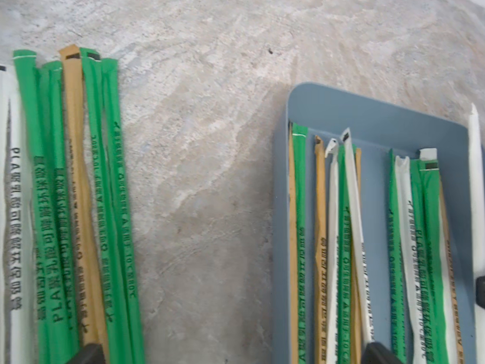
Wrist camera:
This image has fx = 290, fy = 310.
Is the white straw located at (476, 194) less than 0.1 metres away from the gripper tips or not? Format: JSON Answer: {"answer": false}
